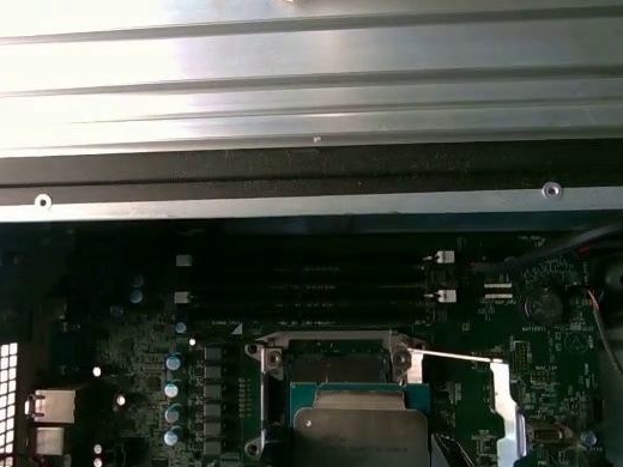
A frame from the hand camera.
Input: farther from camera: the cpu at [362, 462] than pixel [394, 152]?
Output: yes
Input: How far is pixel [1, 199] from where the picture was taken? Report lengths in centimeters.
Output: 13.1 cm
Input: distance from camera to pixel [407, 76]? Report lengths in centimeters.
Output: 30.3 cm
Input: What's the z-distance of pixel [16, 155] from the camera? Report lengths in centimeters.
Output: 31.2 cm
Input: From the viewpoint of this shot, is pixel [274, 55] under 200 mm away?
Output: no
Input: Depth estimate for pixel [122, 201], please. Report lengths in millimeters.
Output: 129 mm
